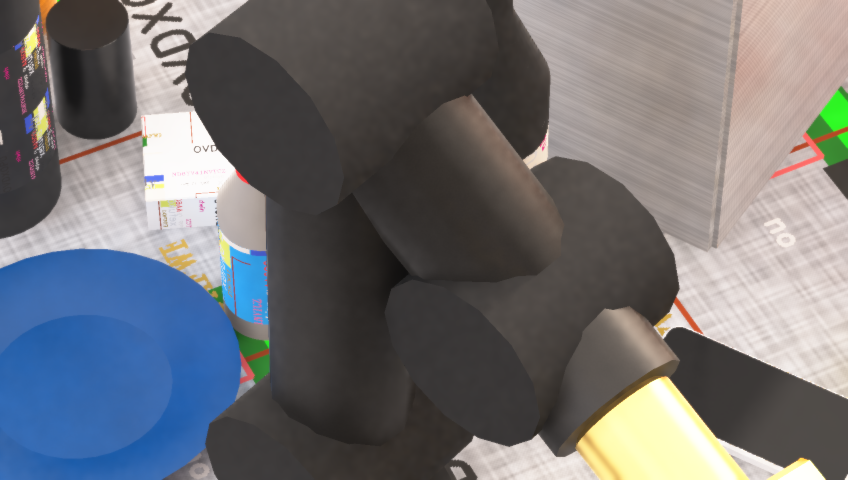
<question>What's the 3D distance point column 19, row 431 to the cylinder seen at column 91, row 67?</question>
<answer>0.25 m.</answer>
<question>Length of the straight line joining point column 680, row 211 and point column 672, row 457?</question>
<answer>0.41 m.</answer>
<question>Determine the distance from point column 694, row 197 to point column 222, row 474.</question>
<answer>0.37 m.</answer>
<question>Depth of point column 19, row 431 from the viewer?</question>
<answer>1.85 m.</answer>
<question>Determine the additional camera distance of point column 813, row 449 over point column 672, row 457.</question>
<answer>0.29 m.</answer>
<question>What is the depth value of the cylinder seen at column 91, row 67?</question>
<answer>1.96 m.</answer>
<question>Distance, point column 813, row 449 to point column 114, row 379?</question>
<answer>0.41 m.</answer>
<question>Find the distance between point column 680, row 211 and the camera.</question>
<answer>1.94 m.</answer>
